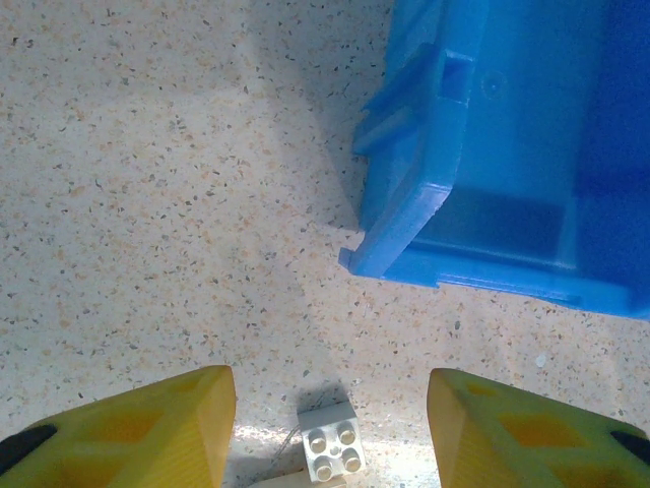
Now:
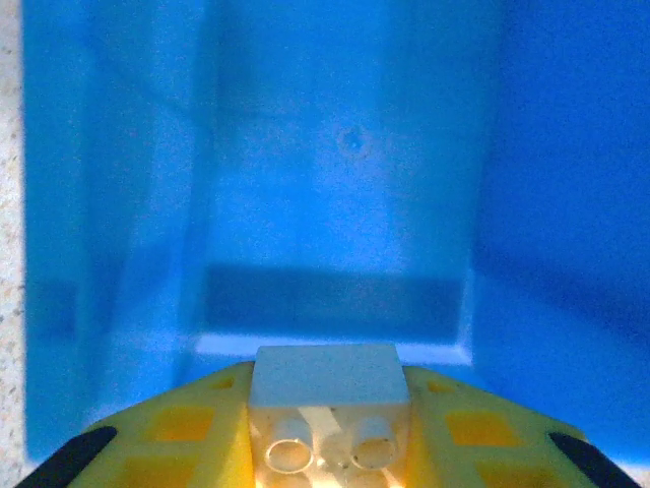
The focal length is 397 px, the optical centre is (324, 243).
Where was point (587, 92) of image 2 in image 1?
out of view
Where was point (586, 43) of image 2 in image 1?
out of view
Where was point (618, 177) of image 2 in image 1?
out of view
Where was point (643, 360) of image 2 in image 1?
out of view
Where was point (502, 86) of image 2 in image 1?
[608, 53]
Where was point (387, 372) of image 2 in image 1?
moved
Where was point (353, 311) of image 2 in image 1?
[481, 223]
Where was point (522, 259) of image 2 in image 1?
[636, 171]
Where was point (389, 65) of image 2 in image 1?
[524, 30]
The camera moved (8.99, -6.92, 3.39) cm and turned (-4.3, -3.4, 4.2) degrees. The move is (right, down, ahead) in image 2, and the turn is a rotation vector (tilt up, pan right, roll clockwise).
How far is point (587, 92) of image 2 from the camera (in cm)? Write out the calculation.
Same point in image 1: out of view, so can't triangulate
Depth ≈ 12.6 cm
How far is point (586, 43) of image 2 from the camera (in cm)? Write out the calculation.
Same point in image 1: out of view, so can't triangulate
Depth ≈ 12.8 cm
